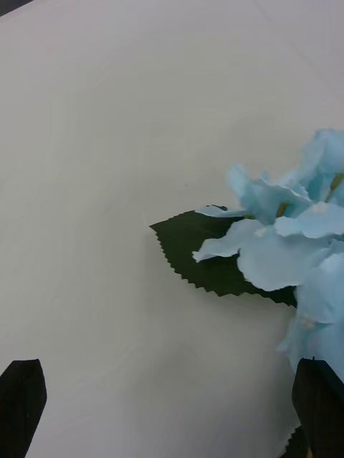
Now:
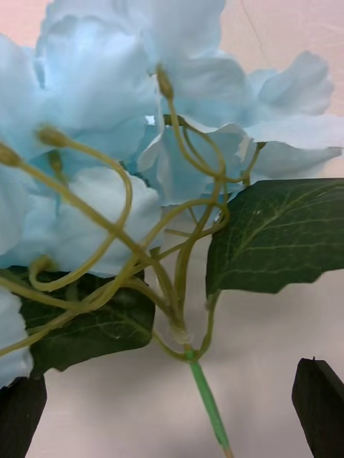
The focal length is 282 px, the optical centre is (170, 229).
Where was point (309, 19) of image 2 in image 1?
out of view
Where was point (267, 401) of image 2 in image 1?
out of view
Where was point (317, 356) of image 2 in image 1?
out of view
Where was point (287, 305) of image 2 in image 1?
out of view
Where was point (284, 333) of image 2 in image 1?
out of view
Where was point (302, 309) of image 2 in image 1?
out of view
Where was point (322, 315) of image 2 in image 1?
out of view
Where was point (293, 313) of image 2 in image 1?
out of view
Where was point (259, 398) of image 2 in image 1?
out of view
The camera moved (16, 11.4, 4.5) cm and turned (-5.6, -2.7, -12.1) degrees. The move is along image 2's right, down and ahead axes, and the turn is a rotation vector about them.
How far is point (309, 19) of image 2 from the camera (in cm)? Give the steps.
Same point in image 1: out of view, so can't triangulate
Depth ≈ 15.5 cm
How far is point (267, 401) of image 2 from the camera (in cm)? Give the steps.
Same point in image 1: out of view, so can't triangulate
Depth ≈ 13.3 cm
